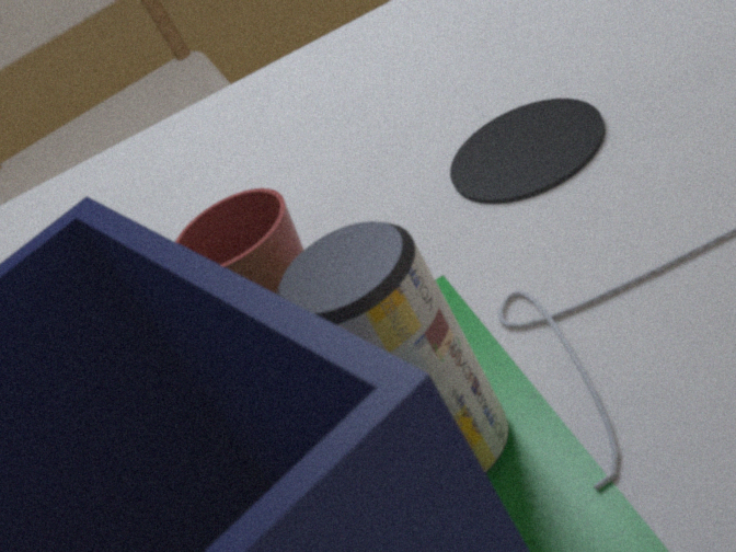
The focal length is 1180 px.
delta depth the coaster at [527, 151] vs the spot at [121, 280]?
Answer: 0.304 m
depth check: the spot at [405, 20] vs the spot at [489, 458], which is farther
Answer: the spot at [405, 20]
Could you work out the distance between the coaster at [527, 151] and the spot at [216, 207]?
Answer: 0.197 m
